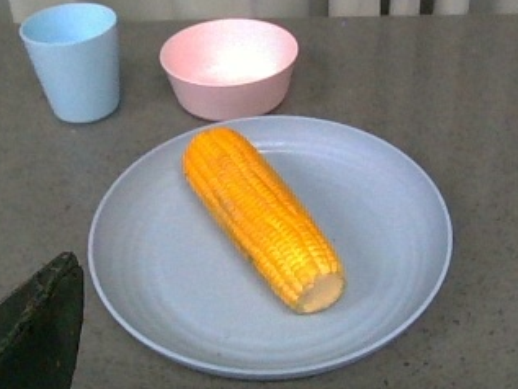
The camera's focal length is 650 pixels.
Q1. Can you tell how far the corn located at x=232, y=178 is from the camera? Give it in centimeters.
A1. 41.1 centimeters

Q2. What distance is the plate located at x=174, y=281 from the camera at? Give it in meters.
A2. 0.396 meters

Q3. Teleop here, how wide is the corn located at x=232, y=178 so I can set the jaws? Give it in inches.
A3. 1.8 inches

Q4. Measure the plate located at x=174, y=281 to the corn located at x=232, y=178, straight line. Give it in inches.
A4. 2.8 inches

